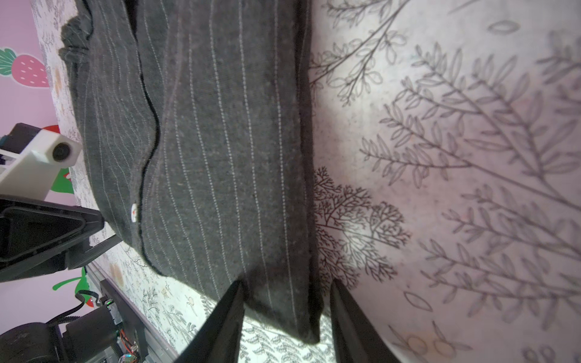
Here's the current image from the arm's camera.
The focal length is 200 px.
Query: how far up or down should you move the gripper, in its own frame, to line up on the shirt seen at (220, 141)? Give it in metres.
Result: 0.063 m up
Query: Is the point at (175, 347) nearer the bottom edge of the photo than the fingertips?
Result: yes
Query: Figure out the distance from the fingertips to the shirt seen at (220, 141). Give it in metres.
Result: 0.070 m
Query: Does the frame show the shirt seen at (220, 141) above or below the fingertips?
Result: above
